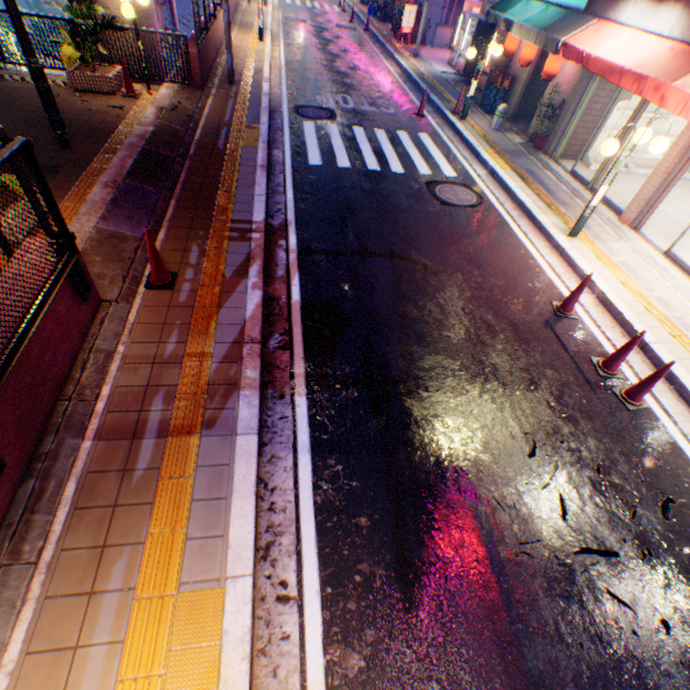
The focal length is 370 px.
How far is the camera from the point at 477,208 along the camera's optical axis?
30.1 feet

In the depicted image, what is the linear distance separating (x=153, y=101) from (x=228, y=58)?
3.63m

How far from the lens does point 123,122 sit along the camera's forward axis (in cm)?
889

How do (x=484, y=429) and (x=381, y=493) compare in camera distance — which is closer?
(x=381, y=493)

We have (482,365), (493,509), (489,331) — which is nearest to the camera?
(493,509)

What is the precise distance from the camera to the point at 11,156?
3.04 meters

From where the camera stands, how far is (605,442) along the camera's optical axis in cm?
492

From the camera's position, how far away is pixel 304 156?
994 cm

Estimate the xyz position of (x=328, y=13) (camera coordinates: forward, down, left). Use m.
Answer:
(28.29, -24.67, 1.21)

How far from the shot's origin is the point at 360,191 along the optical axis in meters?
8.99

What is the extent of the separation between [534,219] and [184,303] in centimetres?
799

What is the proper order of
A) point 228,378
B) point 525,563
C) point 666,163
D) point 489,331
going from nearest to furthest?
point 525,563
point 228,378
point 489,331
point 666,163

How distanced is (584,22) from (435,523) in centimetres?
1267

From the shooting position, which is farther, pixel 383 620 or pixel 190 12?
pixel 190 12

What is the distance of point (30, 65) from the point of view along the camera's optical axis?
661 centimetres

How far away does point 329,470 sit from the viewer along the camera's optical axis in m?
4.16

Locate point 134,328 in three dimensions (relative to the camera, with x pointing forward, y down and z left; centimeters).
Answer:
(491, -21, 278)

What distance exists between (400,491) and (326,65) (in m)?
19.3

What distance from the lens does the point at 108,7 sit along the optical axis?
33.5 ft

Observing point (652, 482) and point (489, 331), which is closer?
point (652, 482)

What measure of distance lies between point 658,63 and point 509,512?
30.8 feet

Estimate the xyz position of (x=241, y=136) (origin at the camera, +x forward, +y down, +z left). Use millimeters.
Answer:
(9732, -5366, 2674)

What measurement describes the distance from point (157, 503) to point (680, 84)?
34.8 ft
